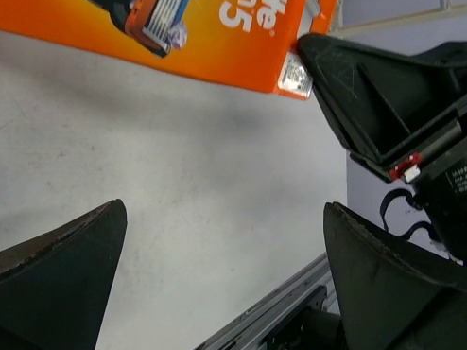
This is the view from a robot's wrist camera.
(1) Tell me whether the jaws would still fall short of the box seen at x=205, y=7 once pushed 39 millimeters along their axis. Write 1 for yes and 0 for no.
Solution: 1
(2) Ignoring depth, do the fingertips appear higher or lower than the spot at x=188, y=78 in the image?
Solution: Lower
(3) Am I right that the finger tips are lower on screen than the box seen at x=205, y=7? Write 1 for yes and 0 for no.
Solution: 1
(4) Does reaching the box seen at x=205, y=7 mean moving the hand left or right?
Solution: Left
